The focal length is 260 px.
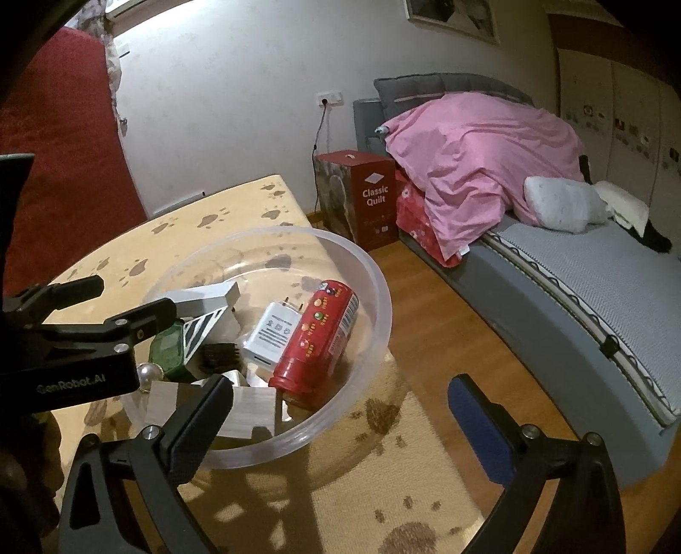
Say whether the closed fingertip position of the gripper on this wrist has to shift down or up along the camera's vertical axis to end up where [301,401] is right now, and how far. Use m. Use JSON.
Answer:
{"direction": "down", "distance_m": 0.023}

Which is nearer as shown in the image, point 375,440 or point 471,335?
point 375,440

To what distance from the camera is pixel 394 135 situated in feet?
4.184

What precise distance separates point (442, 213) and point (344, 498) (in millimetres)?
1161

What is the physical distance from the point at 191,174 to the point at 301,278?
1650mm

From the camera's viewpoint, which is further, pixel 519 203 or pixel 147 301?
pixel 519 203

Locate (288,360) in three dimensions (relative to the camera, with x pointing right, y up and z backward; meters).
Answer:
(-0.031, -0.035, -0.150)

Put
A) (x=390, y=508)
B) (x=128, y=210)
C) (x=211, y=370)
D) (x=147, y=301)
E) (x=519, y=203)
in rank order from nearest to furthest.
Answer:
(x=390, y=508)
(x=211, y=370)
(x=147, y=301)
(x=519, y=203)
(x=128, y=210)

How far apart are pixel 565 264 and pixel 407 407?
96.1 cm

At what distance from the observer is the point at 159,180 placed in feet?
4.206

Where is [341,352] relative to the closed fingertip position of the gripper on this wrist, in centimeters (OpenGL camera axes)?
(-0.2, 0.2, -4.5)

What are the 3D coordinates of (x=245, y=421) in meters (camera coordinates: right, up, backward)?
(-0.050, -0.063, -0.121)

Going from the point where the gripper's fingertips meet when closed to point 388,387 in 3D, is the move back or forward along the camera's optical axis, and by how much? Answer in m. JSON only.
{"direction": "forward", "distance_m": 0.034}

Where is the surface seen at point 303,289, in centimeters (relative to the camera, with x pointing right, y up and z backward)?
(-3.5, 1.0, -23.7)

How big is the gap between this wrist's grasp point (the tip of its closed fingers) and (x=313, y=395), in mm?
30

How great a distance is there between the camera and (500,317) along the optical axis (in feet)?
3.000

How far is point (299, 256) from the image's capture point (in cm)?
27.4

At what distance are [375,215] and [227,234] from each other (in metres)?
1.163

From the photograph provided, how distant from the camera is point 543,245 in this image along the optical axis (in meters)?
0.774

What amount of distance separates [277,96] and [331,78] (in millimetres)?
375

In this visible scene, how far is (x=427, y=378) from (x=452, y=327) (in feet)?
0.889

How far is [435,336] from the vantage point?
3.330 ft

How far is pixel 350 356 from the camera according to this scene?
0.595ft

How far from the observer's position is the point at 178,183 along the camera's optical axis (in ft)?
4.444

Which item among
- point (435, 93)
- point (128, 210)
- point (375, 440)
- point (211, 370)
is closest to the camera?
point (375, 440)

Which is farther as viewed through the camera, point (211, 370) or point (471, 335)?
point (471, 335)

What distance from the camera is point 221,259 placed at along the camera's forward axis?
10.40 inches
